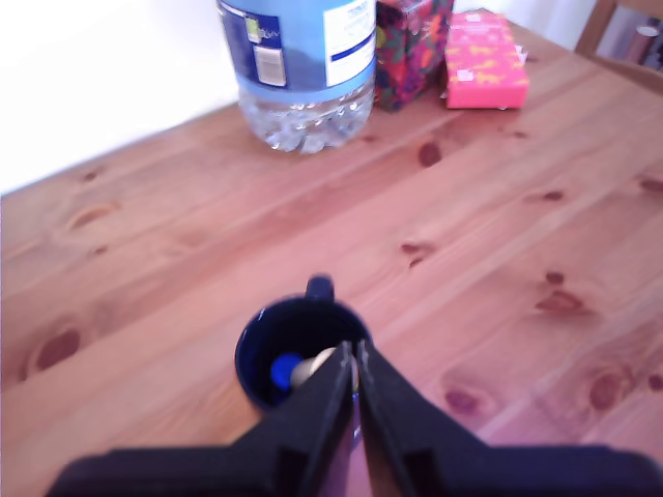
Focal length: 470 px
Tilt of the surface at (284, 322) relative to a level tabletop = 81°
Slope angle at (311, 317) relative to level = 80°
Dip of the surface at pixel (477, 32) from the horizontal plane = 0°
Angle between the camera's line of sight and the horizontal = 51°
